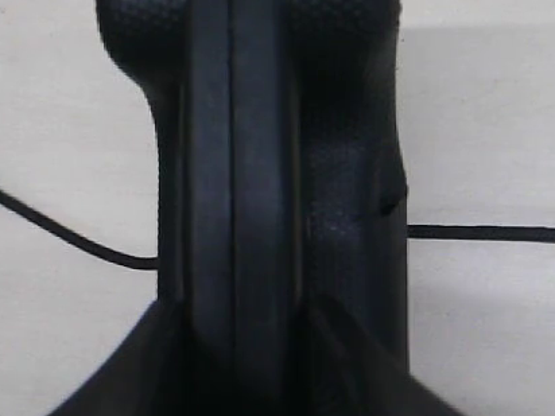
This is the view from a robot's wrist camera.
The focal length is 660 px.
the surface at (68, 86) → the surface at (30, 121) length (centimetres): 3.0
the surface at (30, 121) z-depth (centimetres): 37.4
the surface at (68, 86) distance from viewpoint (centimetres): 37.2
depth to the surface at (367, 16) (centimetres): 11.7
